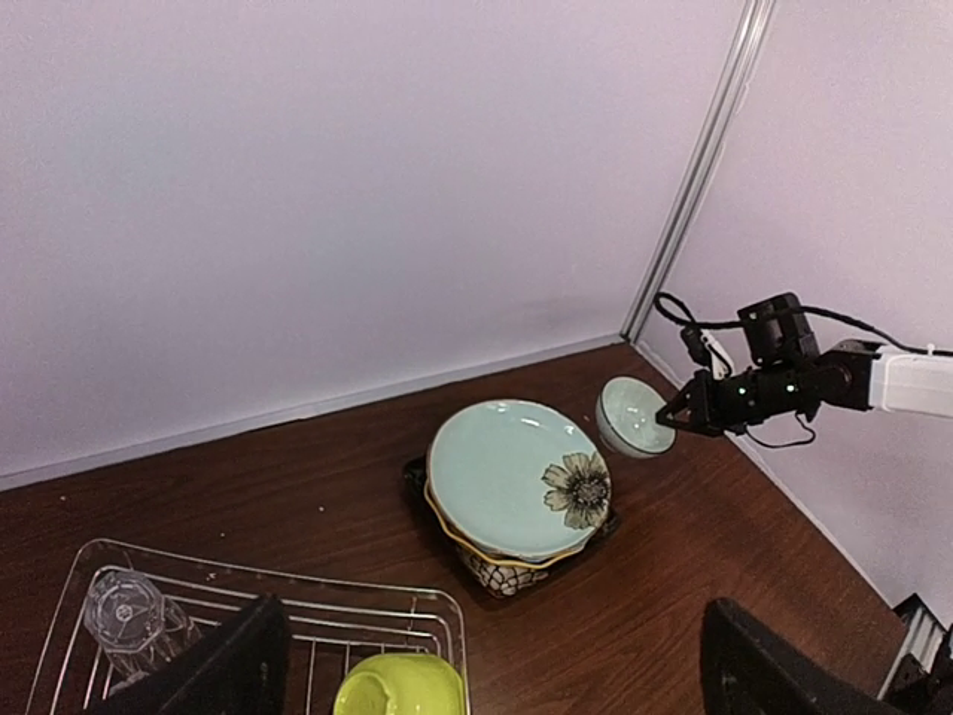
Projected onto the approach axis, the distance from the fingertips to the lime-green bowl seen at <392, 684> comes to 11 centimeters.
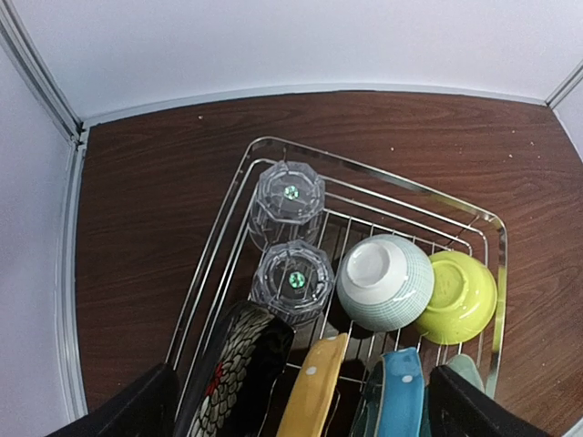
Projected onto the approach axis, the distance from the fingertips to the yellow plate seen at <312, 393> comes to 5 centimeters.
